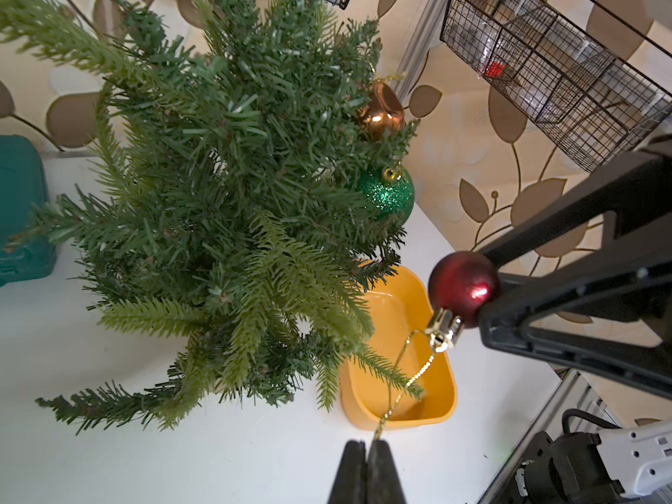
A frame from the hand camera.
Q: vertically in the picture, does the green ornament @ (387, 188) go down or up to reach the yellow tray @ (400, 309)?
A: down
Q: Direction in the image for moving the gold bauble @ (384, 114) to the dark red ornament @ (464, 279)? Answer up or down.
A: down
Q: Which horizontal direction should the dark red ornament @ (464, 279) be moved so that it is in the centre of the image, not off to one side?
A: left
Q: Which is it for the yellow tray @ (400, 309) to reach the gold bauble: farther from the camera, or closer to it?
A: closer
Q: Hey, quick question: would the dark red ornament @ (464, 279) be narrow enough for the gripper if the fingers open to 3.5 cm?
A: yes
